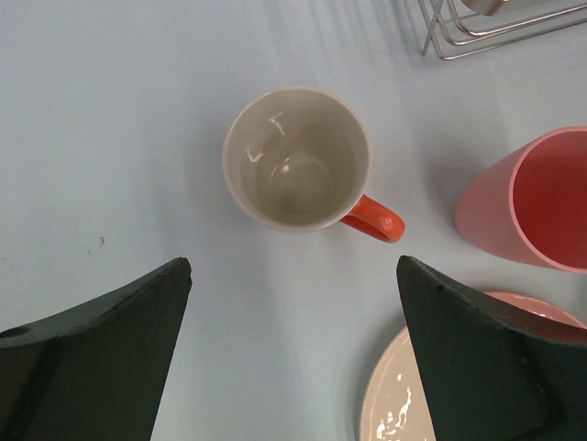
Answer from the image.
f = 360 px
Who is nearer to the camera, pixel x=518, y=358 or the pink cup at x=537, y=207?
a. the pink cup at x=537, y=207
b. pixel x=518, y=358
b.

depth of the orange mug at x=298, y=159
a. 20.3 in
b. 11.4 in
b.

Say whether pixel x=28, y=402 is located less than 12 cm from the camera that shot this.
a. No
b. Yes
b.

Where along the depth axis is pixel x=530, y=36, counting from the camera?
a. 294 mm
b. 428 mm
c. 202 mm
a.

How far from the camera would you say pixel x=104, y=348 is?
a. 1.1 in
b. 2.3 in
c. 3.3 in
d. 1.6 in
c.

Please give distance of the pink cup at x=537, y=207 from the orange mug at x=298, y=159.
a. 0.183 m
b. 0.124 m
a.

